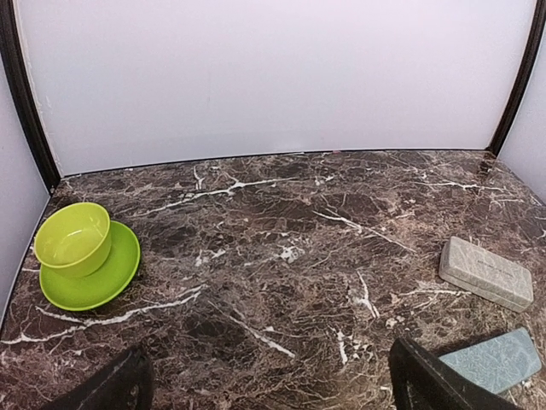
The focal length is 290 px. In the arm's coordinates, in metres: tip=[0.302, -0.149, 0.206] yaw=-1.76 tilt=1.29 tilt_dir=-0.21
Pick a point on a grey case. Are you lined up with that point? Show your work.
Grey case: pixel (469, 266)
Going straight down, the gripper lands: below the picture
Error right in the picture ~ 0.284 m
Error up in the picture ~ 0.161 m
Picture right, in the arm's axes = (cos(yaw), sin(yaw)) = (cos(-1.76), sin(-1.76)) = (-0.188, -0.982)
Picture up, in the arm's axes = (-sin(yaw), cos(yaw)) = (0.982, -0.188)
Move = error right * picture right + error up * picture up = 0.284 * (-0.188, -0.982) + 0.161 * (0.982, -0.188) = (0.105, -0.309) m
Target = tip + move = (0.302, -0.149) + (0.105, -0.309) = (0.407, -0.458) m
Length of the move = sqrt(0.105**2 + (-0.309)**2) = 0.326 m
Lined up (within 0.02 m)? 0.326 >= 0.02, so no
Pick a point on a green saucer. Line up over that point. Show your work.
Green saucer: pixel (74, 294)
Going straight down, the gripper lands: below the picture
Error right in the picture ~ -0.231 m
Error up in the picture ~ 0.123 m
Picture right, in the arm's axes = (cos(yaw), sin(yaw)) = (cos(-1.76), sin(-1.76)) = (-0.188, -0.982)
Picture up, in the arm's axes = (-sin(yaw), cos(yaw)) = (0.982, -0.188)
Move = error right * picture right + error up * picture up = -0.231 * (-0.188, -0.982) + 0.123 * (0.982, -0.188) = (0.164, 0.204) m
Target = tip + move = (0.302, -0.149) + (0.164, 0.204) = (0.466, 0.055) m
Length of the move = sqrt(0.164**2 + 0.204**2) = 0.262 m
Already lined up (within 0.02 m)? 0.262 >= 0.02, so no
